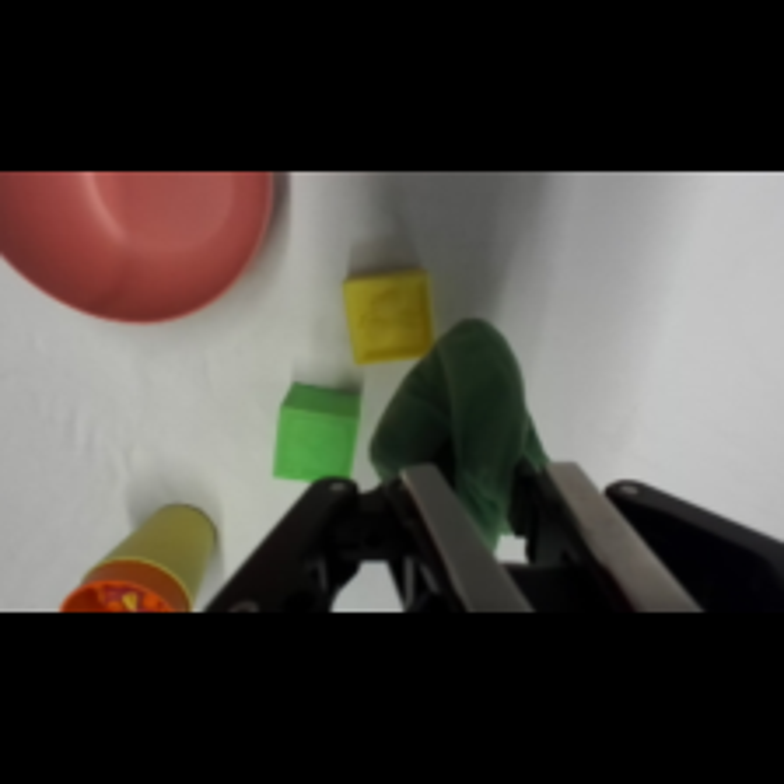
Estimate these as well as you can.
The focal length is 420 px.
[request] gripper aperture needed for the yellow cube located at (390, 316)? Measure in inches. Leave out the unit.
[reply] 2.1
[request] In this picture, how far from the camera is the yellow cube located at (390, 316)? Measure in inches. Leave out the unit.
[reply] 10.9
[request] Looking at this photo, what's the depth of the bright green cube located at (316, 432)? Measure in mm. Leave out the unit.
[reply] 301
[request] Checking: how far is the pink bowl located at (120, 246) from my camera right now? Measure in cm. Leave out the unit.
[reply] 29.7
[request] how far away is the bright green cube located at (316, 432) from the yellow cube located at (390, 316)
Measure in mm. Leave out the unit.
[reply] 97
